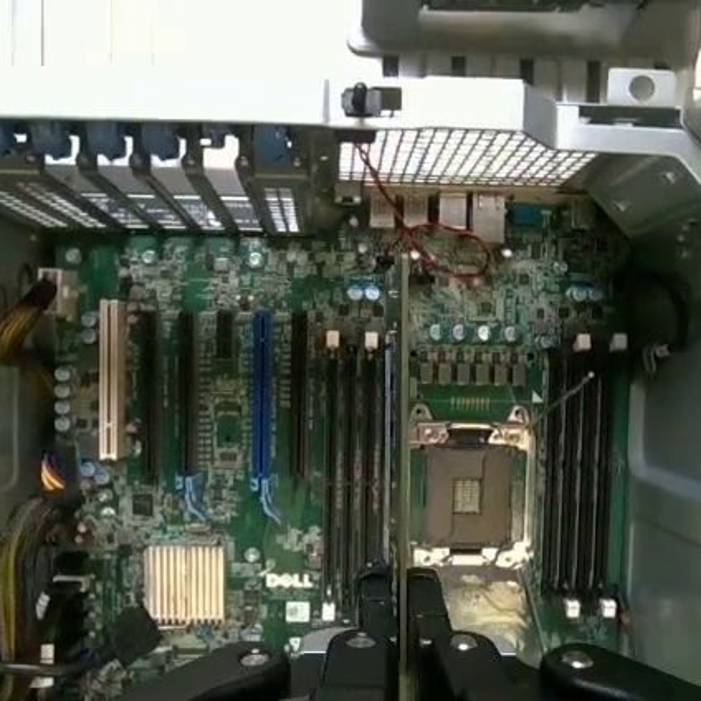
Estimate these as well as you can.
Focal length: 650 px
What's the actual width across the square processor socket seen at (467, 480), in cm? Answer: 4.9 cm, roughly.
